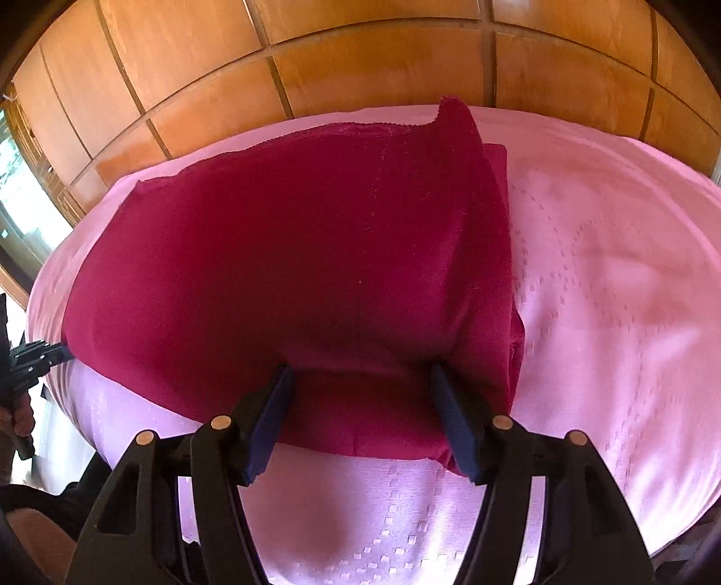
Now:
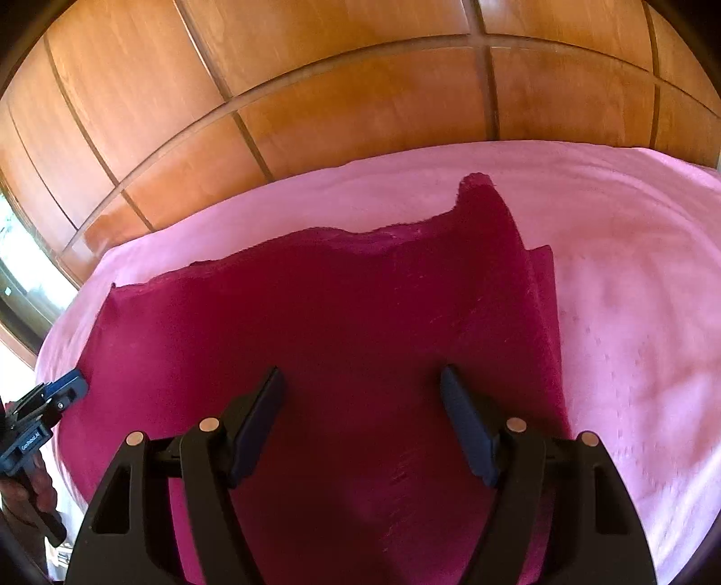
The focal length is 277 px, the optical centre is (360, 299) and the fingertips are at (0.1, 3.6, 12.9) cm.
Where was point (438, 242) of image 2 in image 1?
[422, 139]
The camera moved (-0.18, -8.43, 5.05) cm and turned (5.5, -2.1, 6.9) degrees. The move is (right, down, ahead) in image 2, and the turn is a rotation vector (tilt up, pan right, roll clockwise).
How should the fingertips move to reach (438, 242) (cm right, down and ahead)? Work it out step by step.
Same point in image 1: (422, 139)
Lens distortion: too large to triangulate
Estimated depth ≈ 15.4 cm
Right of the camera ≈ 4.5 cm
Down from the camera ≈ -3.3 cm
From the fingertips = (right, down, depth) - fingertips = (4.5, -3.3, 15.4) - (0.1, 3.6, 12.9) = (4.4, -6.9, 2.5) cm
Is that point where the fingertips would close? no
